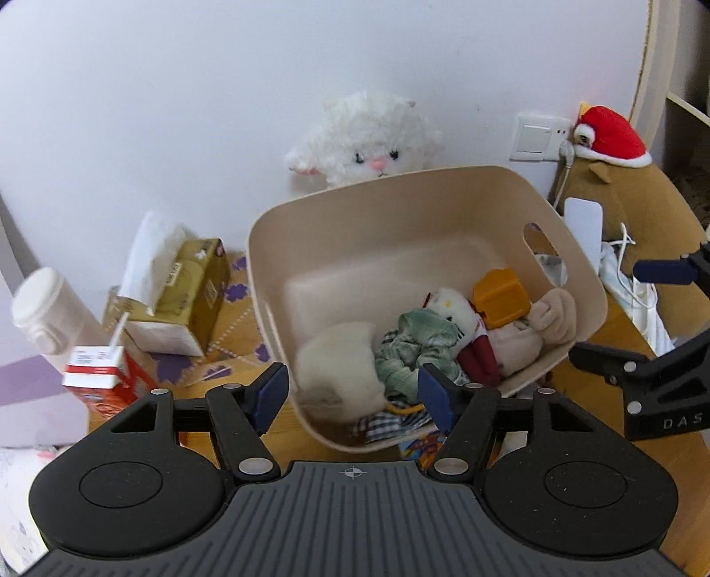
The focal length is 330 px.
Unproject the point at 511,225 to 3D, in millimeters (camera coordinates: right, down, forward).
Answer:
(183, -77, 345)

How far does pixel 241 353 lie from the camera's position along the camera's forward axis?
346 mm

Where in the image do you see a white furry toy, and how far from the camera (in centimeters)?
(342, 364), 23.2 centimeters

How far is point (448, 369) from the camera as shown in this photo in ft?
0.813

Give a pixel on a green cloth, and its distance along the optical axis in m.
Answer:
[422,337], 0.277 m

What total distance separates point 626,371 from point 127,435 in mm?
192

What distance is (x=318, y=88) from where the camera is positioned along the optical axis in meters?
0.324

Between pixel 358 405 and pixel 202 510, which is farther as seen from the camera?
pixel 358 405

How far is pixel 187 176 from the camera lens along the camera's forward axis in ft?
1.124

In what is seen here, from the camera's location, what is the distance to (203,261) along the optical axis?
1.147ft

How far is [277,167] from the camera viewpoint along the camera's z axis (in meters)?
0.380

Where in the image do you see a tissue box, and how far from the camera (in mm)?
(187, 284), 326 mm

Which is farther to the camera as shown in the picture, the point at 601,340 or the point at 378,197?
the point at 601,340

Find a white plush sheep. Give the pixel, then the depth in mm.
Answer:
(368, 142), 291 mm

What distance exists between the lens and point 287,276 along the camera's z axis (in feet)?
1.088

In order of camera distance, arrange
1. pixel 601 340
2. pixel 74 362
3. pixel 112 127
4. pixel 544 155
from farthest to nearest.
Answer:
pixel 544 155, pixel 601 340, pixel 112 127, pixel 74 362

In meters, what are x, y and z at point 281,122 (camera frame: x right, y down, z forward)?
(-0.080, -0.194, 0.340)

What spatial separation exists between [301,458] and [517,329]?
9.09 inches

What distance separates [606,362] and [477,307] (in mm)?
170

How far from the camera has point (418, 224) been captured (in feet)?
1.150

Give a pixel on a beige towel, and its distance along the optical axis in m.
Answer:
(546,324), 0.263 m

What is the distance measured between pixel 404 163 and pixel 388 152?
0.83 inches

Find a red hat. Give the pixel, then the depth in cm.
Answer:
(617, 135), 37.4 cm
